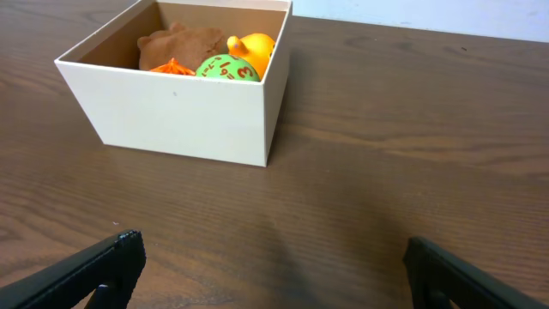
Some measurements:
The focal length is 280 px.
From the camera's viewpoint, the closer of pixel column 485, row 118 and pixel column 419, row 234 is pixel column 419, row 234.
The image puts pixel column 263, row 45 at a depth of 335 mm.
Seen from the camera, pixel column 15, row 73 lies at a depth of 410 mm.
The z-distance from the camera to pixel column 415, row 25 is 529 mm.
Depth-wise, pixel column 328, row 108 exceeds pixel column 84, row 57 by 96 mm.
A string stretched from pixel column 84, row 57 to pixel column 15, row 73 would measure 254 mm.
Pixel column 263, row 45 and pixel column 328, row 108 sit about 112 mm from each other.
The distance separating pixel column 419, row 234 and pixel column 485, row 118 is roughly 212 mm.
